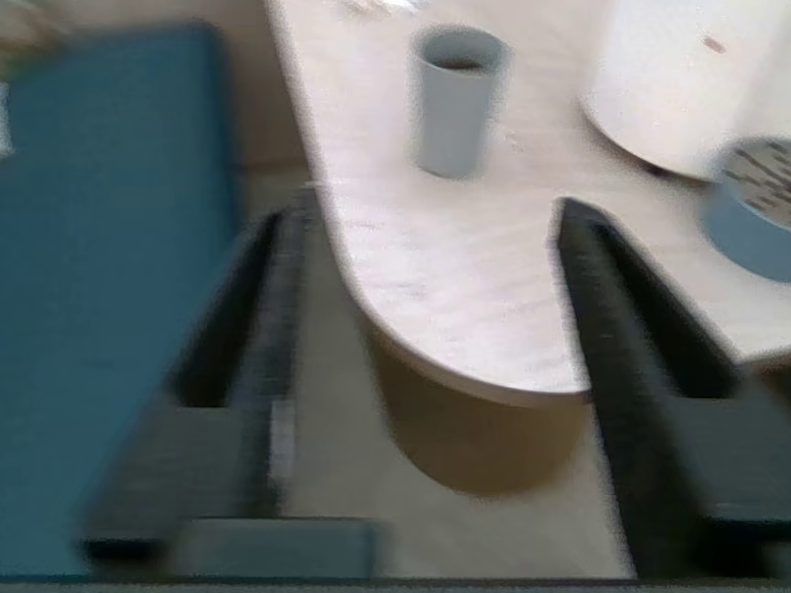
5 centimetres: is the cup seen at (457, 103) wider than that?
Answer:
yes
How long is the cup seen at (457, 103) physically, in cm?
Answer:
13.1 centimetres
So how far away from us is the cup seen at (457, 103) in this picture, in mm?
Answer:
544 millimetres
